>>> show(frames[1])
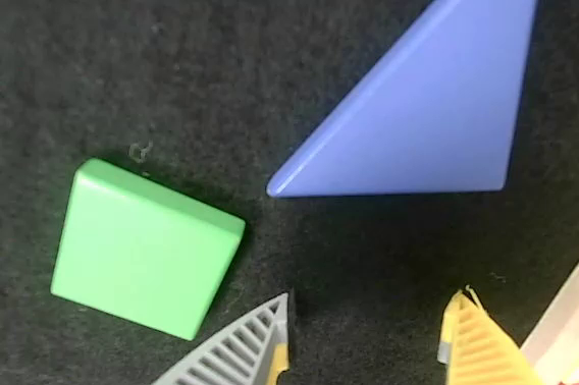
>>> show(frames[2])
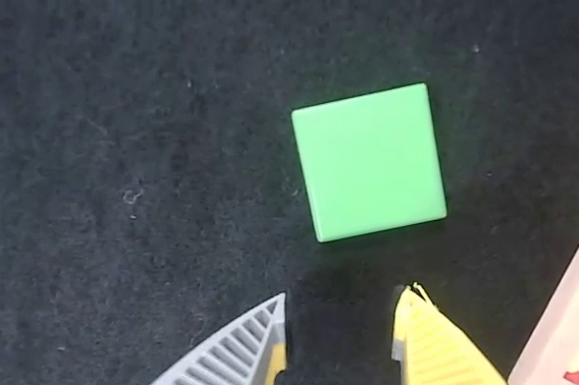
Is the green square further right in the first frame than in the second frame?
No

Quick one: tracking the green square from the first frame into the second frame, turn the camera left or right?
Right

